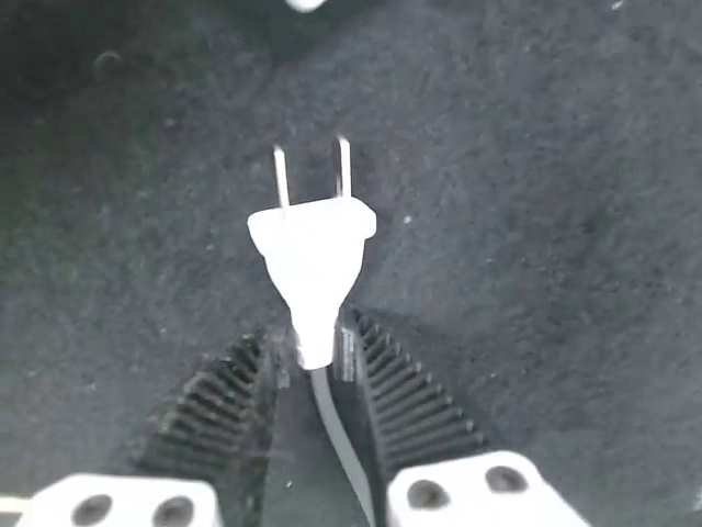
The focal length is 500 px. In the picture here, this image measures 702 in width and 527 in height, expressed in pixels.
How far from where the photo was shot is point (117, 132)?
103 mm

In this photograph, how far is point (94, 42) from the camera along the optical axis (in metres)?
0.096

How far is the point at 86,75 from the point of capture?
0.098 metres

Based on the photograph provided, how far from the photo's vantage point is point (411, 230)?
0.114 metres

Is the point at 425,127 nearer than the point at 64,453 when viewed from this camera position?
Yes

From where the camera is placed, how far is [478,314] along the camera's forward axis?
123 mm

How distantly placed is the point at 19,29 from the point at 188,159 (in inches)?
1.51

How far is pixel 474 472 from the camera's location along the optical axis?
75 millimetres

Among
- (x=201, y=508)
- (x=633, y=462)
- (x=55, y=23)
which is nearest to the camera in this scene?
(x=201, y=508)

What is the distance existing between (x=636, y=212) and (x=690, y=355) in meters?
0.046

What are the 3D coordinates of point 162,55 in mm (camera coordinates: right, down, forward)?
(-36, -39, 98)

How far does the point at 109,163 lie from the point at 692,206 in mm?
131

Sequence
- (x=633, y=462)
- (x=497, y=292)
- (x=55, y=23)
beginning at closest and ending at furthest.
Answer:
(x=55, y=23)
(x=497, y=292)
(x=633, y=462)

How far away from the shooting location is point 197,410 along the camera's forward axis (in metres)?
0.089

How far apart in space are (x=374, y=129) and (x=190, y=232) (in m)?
0.046

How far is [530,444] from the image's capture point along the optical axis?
0.454 ft

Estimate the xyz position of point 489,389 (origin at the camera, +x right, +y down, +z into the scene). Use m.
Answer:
(0.038, 0.035, 0.131)

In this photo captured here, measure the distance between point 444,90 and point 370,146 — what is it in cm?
1.9

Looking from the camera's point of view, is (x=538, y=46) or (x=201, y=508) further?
(x=538, y=46)

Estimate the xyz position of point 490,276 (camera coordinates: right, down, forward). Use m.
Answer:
(0.035, 0.005, 0.120)

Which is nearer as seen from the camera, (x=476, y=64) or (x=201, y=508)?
(x=201, y=508)

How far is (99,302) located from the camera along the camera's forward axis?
115 mm

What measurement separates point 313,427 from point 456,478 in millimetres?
63
